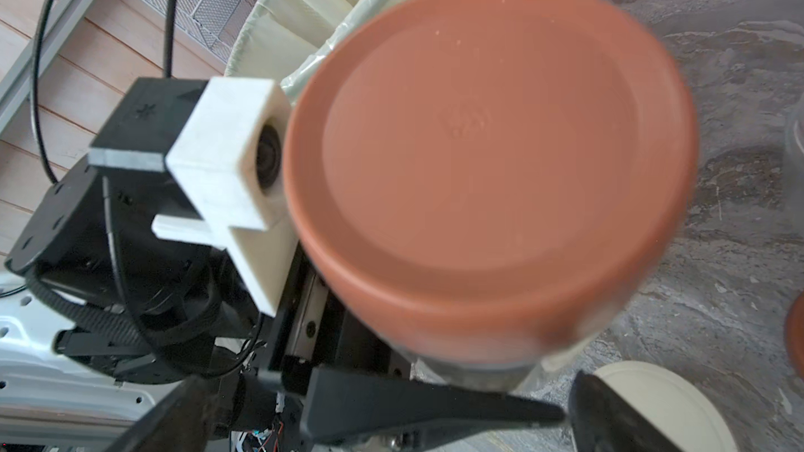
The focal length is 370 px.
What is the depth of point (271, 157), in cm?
9.7
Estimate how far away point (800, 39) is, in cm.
30.6
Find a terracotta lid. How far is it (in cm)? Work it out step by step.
Position in the image: (491, 139)
Edge pixels: (339, 47), (639, 281)
Size in pixels = sqrt((639 - 339)^2 + (281 - 47)^2) = 380 px
Physical size: about 6.7 cm
Distance = focal length * physical size / size in pixels = 370 * 6.7 / 380 = 6.5 cm
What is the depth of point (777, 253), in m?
0.262
